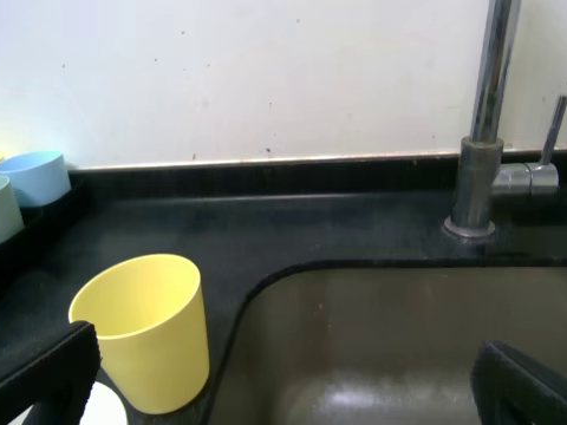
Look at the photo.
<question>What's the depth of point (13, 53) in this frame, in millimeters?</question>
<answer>Estimated at 472 mm.</answer>
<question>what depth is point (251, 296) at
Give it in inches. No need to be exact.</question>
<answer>Maybe 13 in.</answer>
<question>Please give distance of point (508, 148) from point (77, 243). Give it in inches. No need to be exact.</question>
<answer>I'd say 21 in.</answer>
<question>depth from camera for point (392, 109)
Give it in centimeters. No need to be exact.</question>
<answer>46 cm.</answer>
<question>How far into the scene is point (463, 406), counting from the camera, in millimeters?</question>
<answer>About 335 mm from the camera.</answer>
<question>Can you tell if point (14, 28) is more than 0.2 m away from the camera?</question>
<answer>yes</answer>
